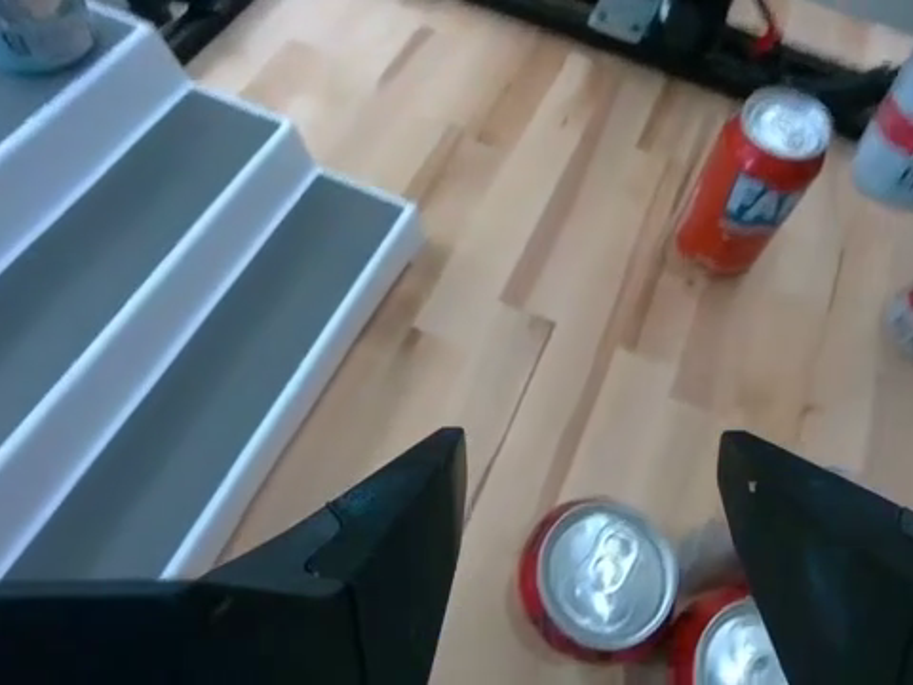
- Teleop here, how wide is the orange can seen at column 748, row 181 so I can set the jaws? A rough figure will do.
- 62 millimetres
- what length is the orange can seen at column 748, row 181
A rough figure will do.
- 127 millimetres
